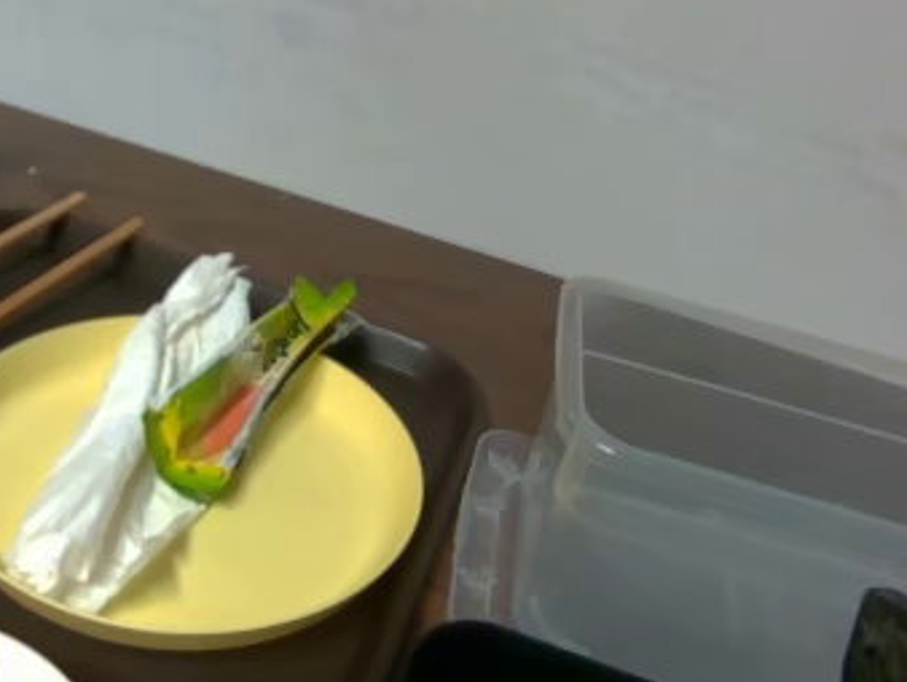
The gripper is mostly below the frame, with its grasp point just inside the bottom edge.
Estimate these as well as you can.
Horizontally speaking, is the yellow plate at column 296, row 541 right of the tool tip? No.
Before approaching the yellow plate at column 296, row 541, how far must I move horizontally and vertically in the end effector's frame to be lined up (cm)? left by 4.3, then down by 13.5
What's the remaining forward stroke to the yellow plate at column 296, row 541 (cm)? 19.9
